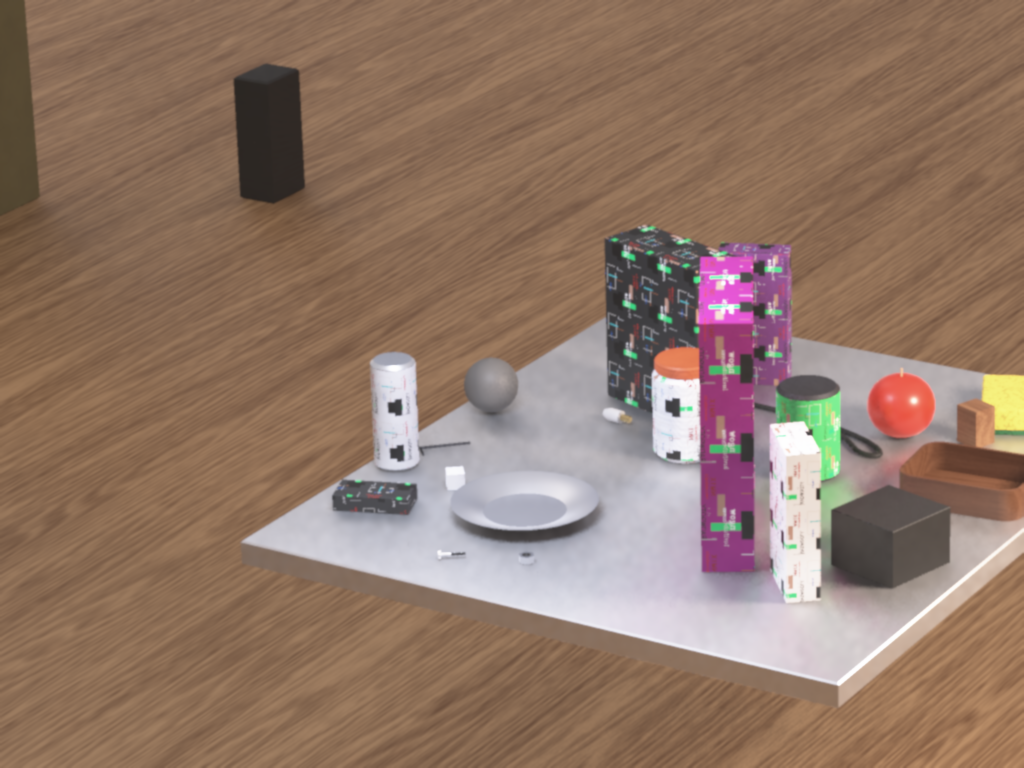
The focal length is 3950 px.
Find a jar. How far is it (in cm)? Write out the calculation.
Pixel: (676, 405)
Edge pixels: (675, 348), (677, 462)
Size in pixels = √((677 - 675)² + (462 - 348)²) = 114 px
True size ≈ 13.4 cm
Depth = focal length · true size / size in pixels = 3950 · 13.4 / 114 = 464.3 cm
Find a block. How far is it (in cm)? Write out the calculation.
Pixel: (975, 423)
Edge pixels: (976, 398), (976, 446)
Size in pixels = 446 - 398 = 48 px
True size ≈ 5.7 cm
Depth = focal length · true size / size in pixels = 3950 · 5.7 / 48 = 469.1 cm
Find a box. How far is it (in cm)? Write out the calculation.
Pixel: (890, 536)
Edge pixels: (831, 537), (949, 537)
Size in pixels = 949 - 831 = 118 px
True size ≈ 13.0 cm
Depth = focal length · true size / size in pixels = 3950 · 13.0 / 118 = 435.2 cm
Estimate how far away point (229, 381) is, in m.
6.918
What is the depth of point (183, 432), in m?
6.706
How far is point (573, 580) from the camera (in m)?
4.360
